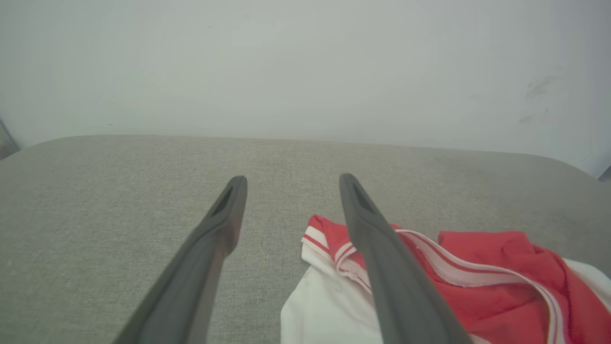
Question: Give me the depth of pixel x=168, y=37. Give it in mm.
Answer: 471 millimetres.

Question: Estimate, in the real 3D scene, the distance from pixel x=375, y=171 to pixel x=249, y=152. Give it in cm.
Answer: 19.9 centimetres.

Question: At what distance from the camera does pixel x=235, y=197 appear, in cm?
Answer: 8.8 centimetres.

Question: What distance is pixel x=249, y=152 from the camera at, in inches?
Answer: 14.8 inches.

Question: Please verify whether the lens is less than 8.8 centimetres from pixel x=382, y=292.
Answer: Yes.

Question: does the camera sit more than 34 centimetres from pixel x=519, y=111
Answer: Yes.

